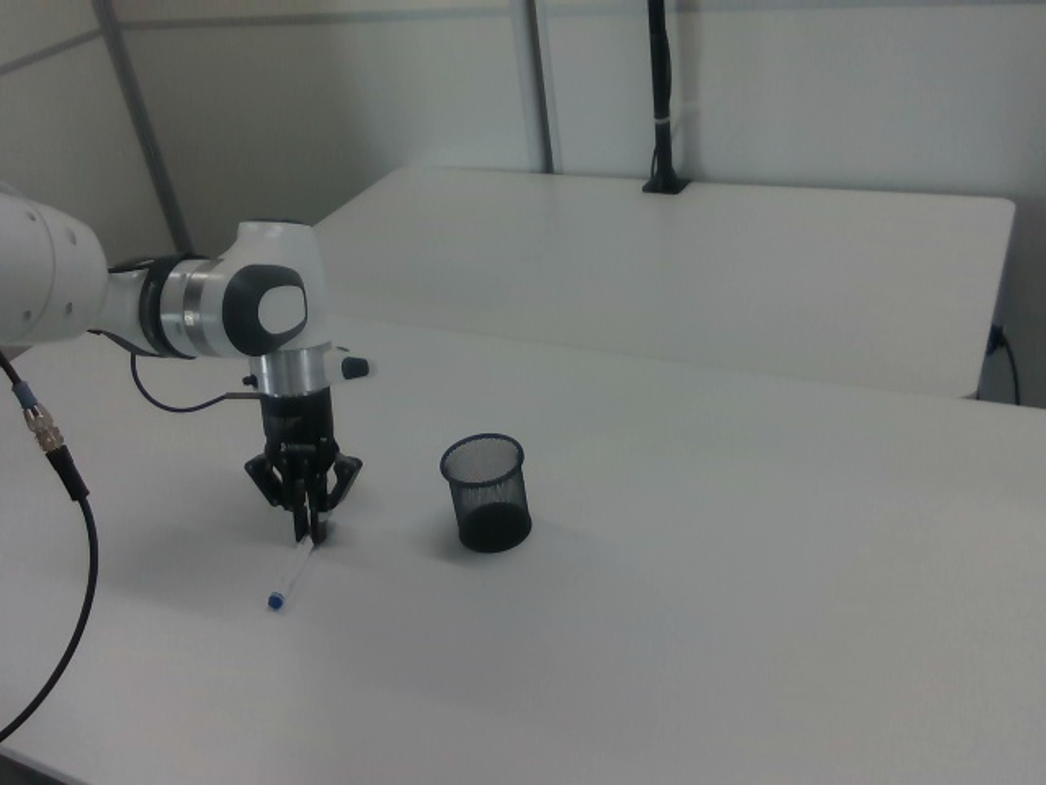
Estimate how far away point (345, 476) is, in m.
1.078
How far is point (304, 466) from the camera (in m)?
1.078
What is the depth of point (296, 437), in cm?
105.4
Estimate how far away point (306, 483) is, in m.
1.086
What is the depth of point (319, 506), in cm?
109.6
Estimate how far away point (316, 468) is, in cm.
108.5
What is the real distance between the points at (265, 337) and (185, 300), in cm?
8.1
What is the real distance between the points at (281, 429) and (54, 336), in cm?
33.5
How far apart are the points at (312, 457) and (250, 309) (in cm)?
21.4
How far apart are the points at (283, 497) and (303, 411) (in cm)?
12.1
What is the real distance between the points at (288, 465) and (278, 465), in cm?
1.1
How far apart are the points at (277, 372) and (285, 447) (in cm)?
10.1
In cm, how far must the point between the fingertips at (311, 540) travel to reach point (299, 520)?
2.8
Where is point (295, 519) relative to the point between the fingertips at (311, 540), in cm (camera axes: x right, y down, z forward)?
-1.5, -2.6, -1.5
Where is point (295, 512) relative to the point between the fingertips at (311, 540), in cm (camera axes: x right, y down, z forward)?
-1.6, -3.3, -1.3
